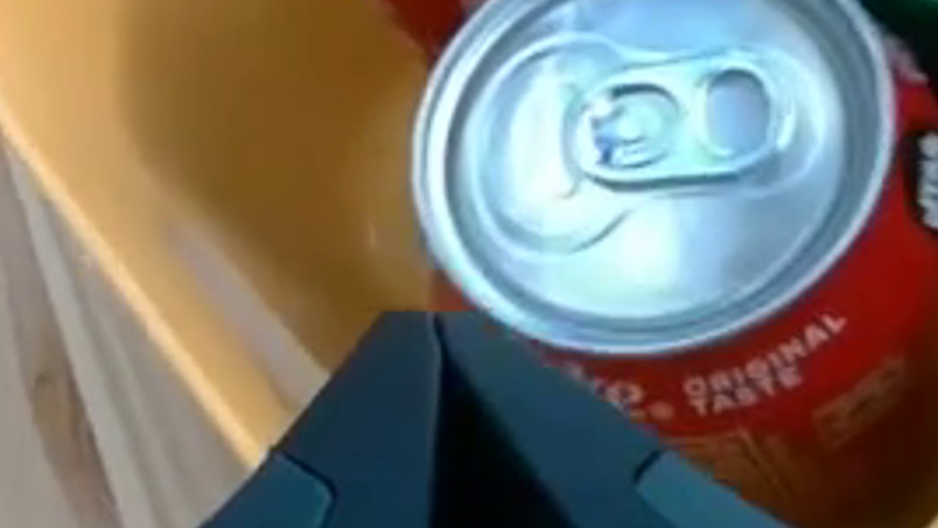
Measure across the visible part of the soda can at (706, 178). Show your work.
Actual span ≈ 6.6 cm
Edges: (471, 18), (936, 335)
Span in the image = √((936 − 471)² + (335 − 18)²) = 563 px
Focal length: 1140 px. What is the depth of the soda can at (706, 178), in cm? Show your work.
Distance = focal length × actual span ÷ span in the image = 1140 × 6.6 ÷ 563 = 13.4 cm
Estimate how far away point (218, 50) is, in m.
0.234
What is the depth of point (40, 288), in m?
0.332
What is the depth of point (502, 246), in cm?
13.3
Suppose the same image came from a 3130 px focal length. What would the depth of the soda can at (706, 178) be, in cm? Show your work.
Distance = focal length × actual span ÷ span in the image = 3130 × 6.6 ÷ 563 = 36.7 cm
